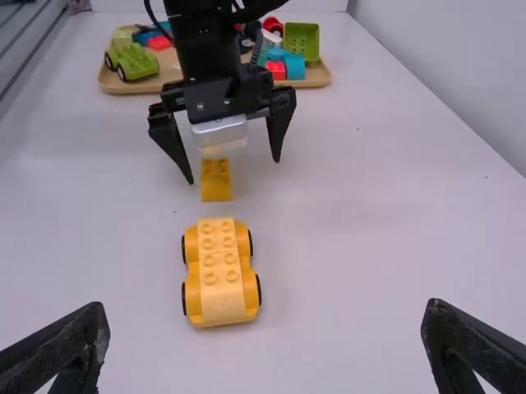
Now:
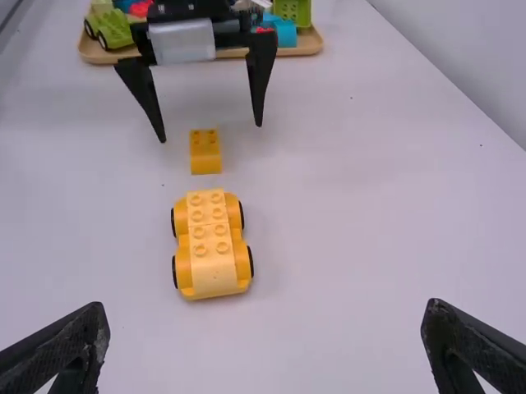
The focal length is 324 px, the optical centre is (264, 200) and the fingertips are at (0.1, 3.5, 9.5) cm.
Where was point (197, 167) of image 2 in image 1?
[208, 195]
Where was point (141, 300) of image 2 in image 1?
[150, 326]
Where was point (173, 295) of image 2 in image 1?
[182, 322]
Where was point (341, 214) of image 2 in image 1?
[349, 244]
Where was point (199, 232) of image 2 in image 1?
[209, 260]
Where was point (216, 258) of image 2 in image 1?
[225, 287]
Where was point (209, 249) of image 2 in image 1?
[219, 277]
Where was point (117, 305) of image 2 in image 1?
[126, 330]
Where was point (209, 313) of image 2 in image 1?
[216, 341]
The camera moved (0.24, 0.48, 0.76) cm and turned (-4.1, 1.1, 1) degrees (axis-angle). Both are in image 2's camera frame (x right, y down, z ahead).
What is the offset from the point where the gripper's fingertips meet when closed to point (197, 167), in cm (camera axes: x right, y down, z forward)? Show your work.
In image 1: (208, 195)
Lens distortion: small
With the camera's turn undone = (208, 195) rotated by (4.1, -1.1, -1) degrees = (201, 173)
Shift in y = 173 - 167 = 6 px, too small to triangulate
Depth by eye ≈ 33.3 cm
Right of the camera = (x - centre x) × depth / focal length = (197 - 264) × 33.3 / 324 = -6.9 cm
Down from the camera = (y - centre y) × depth / focal length = (167 - 200) × 33.3 / 324 = -3.4 cm
From the fingertips = (right, down, depth) - fingertips = (-6.9, -3.4, 33.3) - (0.1, 3.5, 9.5) = (-7.0, -6.9, 23.8) cm
Between the fingers? no
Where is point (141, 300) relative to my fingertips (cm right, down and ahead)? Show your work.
In image 1: (150, 326)
Lens distortion: small
With the camera's turn undone = (150, 326) rotated by (4.1, -1.1, -1) degrees = (148, 303)
Shift in x = 148 - 141 = 7 px, too small to triangulate
Depth by eye ≈ 24.9 cm
Right of the camera = (x - centre x) × depth / focal length = (141 - 264) × 24.9 / 324 = -9.5 cm
Down from the camera = (y - centre y) × depth / focal length = (300 - 200) × 24.9 / 324 = 7.7 cm
From the fingertips = (right, down, depth) - fingertips = (-9.5, 7.7, 24.9) - (0.1, 3.5, 9.5) = (-9.6, 4.2, 15.4) cm
Between the fingers? no
